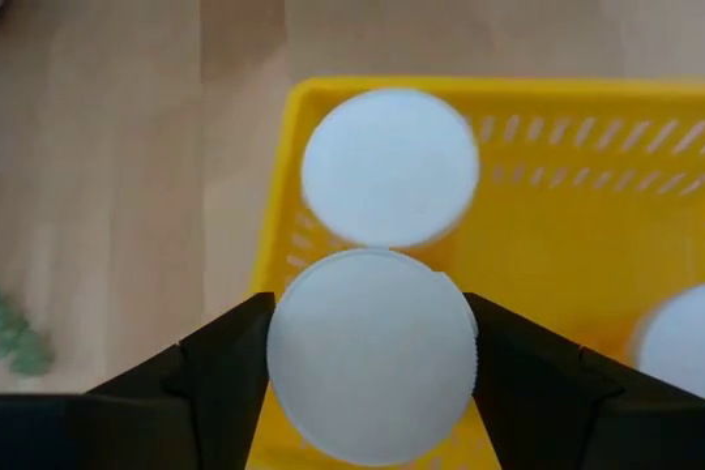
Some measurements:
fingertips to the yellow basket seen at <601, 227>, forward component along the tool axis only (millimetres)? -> 48 mm
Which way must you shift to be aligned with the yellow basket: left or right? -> right
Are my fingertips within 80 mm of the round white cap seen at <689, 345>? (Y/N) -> Y
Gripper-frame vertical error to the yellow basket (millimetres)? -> up 7 mm
